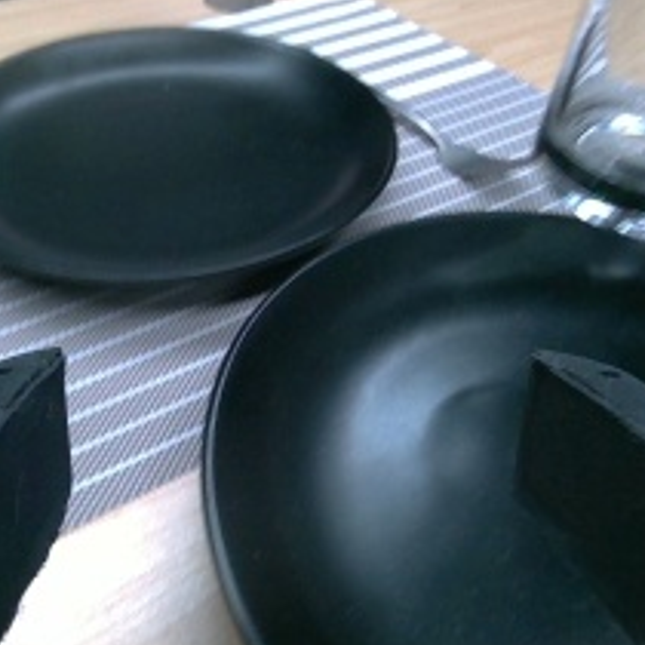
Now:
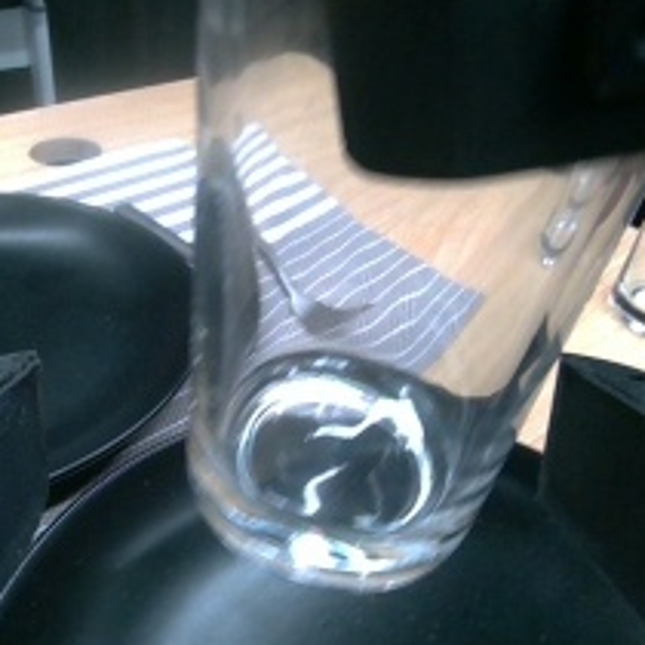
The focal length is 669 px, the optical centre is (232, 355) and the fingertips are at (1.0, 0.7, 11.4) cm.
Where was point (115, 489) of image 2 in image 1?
[331, 264]
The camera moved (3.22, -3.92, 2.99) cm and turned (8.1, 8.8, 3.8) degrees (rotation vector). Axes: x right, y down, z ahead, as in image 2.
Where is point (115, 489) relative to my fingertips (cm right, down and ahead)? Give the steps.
Same point in image 1: (331, 264)
Lens distortion: small
Without the rotation = (331, 264) rotated by (-8.1, -8.8, -3.8) degrees = (224, 357)
Shift in y = 357 - 489 = -132 px
Pixels from centre = 357 - 355 = 2 px
Depth = (focal length * move down - pixels from centre * move ahead) / shift = (669 * (-3.92) - 2 * 2.99) / (-132) = (-2622.48 - 5.98) / (-132) = -2628.46 / (-132) = 19.9 cm
Right of the camera = (x - centre x) * depth / focal length = (115 - 232) * 19.9 / 669 = -3.5 cm
Down from the camera = (y - centre y) * depth / focal length = (489 - 355) * 19.9 / 669 = 4.0 cm
From the fingertips = (right, down, depth) - fingertips = (-3.5, 4.0, 19.9) - (1.0, 0.7, 11.4) = (-4.5, 3.3, 8.5) cm
Would closing now pinch that exact spot? no
